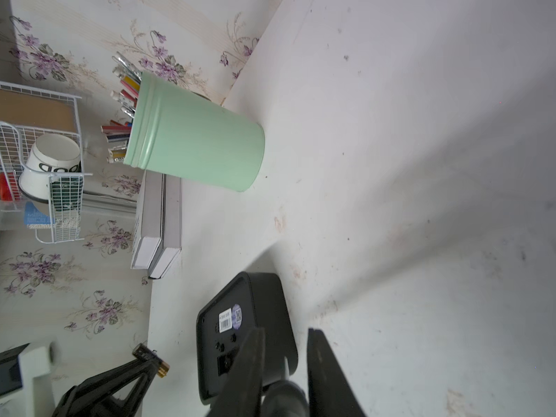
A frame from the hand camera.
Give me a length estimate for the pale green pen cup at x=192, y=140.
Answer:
Lengthwise, the pale green pen cup at x=192, y=140 comes in at around 15.5cm.
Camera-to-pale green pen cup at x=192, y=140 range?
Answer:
From the lens, the pale green pen cup at x=192, y=140 is about 27.8cm away.
